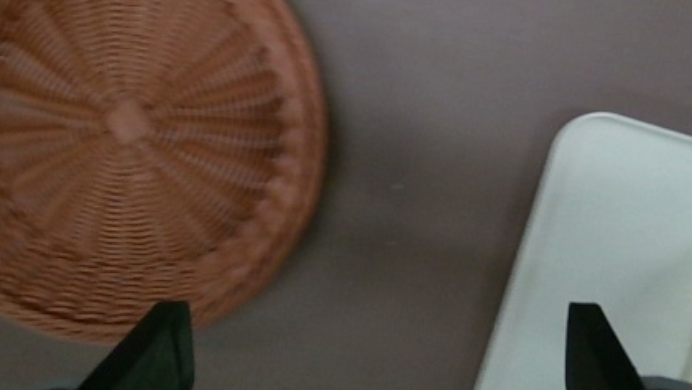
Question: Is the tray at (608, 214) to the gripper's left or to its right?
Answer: Right.

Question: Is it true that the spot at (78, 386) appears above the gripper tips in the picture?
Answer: No.

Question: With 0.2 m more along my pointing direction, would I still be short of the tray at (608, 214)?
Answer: Yes.

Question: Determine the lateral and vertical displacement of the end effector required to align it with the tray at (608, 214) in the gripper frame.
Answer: Right: 0.144 m and down: 0.078 m.

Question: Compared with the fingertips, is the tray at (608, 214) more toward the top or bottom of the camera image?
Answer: Top.

